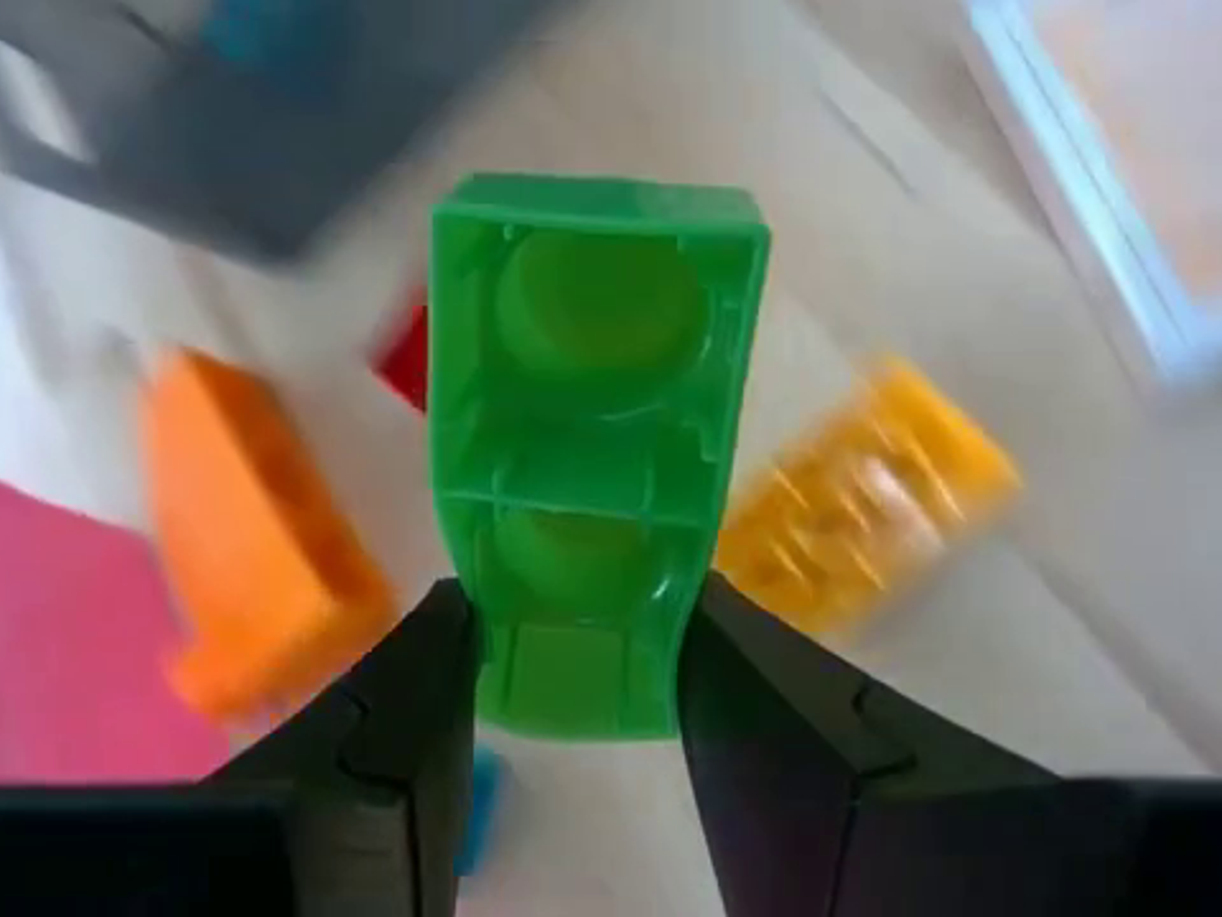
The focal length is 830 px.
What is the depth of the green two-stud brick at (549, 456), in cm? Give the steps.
Real size ≈ 3.2 cm
Edges: (428, 449), (733, 467)
Size in the image = √((733 - 428)² + (467 - 449)²) = 306 px
Depth = focal length × real size / size in the image = 830 × 3.2 / 306 = 8.7 cm
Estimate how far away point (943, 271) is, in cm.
17.8
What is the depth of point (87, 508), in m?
0.281
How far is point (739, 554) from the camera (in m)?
0.167
